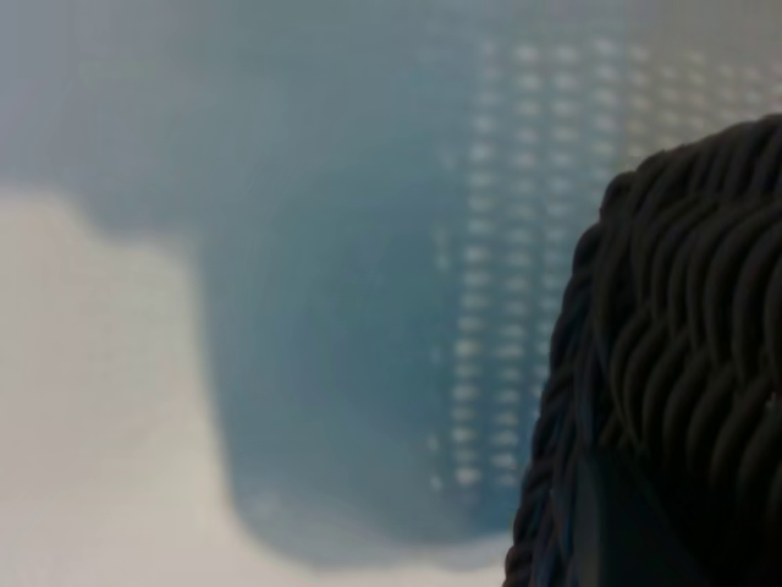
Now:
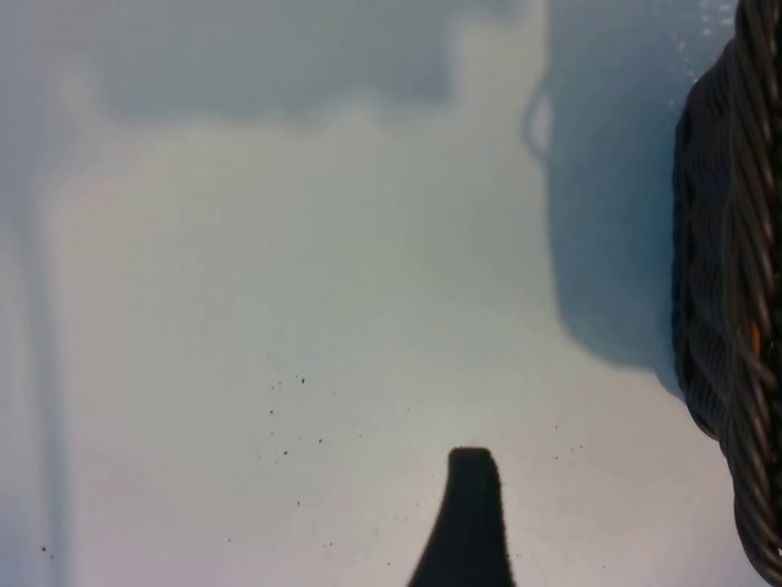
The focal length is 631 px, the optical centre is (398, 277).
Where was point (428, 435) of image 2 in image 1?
out of view
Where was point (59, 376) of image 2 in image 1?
out of view
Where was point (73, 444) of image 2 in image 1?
out of view
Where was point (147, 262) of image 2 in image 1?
out of view
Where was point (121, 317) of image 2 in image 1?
out of view
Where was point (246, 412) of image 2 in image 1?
out of view
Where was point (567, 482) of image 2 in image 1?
out of view
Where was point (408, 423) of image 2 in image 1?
out of view
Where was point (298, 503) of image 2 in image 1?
out of view
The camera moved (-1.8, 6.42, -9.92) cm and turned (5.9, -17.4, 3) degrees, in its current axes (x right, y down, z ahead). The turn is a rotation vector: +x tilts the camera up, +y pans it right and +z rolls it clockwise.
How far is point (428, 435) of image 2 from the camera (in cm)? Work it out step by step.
Match in image 1: out of view, so can't triangulate
Depth by eye ≈ 29.1 cm
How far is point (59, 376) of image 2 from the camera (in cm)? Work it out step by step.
Match in image 1: out of view, so can't triangulate
Depth by eye ≈ 28.1 cm
